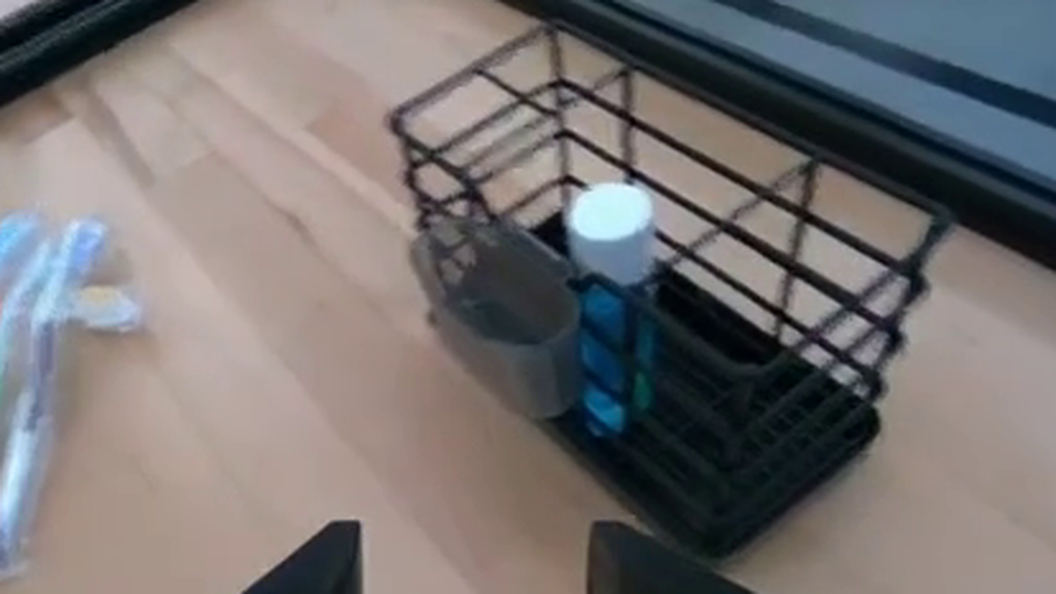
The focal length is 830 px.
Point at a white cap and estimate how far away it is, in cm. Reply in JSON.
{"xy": [610, 210], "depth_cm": 22.3}
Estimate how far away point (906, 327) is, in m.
0.301
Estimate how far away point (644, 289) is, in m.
0.230
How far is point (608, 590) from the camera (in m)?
0.099
